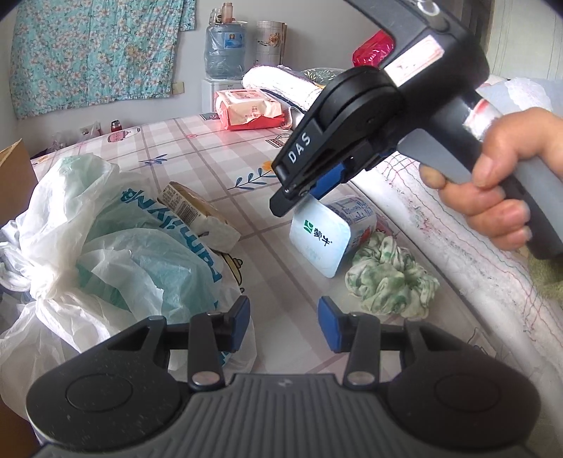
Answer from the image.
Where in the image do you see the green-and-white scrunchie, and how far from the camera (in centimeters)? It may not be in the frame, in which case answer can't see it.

(392,282), 19 cm

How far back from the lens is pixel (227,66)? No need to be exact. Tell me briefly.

138 cm or so.

